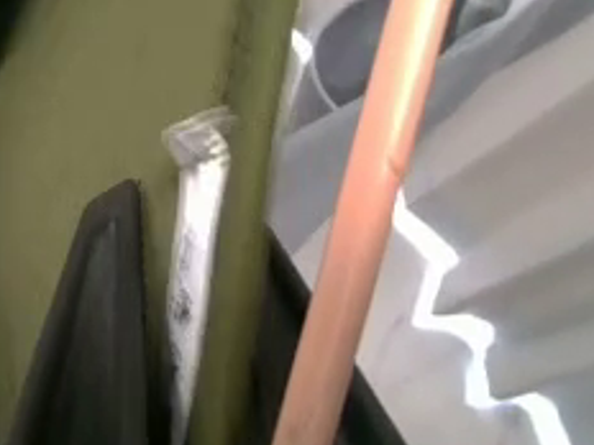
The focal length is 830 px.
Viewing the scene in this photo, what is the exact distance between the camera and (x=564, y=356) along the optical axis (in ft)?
4.943

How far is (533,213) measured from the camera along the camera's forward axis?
1.453m

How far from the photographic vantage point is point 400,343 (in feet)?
4.988

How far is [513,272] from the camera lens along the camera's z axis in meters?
1.518

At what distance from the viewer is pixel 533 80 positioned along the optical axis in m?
1.352

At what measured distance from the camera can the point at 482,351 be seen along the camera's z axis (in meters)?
1.598

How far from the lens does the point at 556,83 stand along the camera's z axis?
1346 millimetres

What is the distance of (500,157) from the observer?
1.460 m

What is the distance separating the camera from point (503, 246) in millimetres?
1514

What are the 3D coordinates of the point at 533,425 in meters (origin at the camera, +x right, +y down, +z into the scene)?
(0.411, 0.366, 1.589)
